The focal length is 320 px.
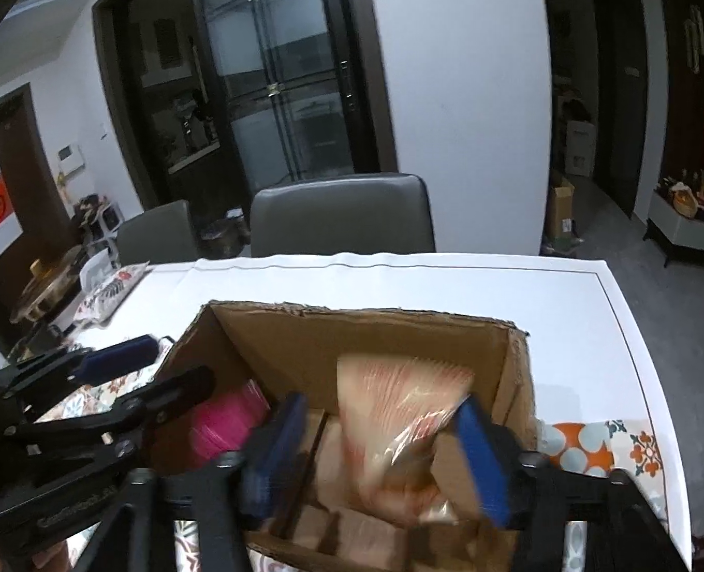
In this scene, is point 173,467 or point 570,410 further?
point 570,410

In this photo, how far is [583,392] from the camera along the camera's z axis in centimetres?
25.6

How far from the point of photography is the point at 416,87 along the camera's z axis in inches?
38.14

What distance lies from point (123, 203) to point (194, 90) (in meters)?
1.56

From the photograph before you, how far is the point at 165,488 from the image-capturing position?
0.210 ft

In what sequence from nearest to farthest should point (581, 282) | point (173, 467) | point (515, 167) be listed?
point (173, 467), point (581, 282), point (515, 167)

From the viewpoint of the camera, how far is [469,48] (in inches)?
32.23

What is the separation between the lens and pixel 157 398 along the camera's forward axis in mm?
113

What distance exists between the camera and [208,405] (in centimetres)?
23.5

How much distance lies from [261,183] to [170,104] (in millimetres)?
1739

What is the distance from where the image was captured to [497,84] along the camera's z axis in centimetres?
87.1

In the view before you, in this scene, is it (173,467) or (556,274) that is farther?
(556,274)

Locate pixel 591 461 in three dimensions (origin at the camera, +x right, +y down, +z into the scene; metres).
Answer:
(0.217, 0.158, 0.197)

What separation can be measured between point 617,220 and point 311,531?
2.69 meters

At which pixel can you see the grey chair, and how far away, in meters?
[342,219], 0.582 meters

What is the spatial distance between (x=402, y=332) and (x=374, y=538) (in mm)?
172

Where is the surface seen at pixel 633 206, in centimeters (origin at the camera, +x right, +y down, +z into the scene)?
(216.6, -68.9, 171.8)

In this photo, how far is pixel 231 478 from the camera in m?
0.07
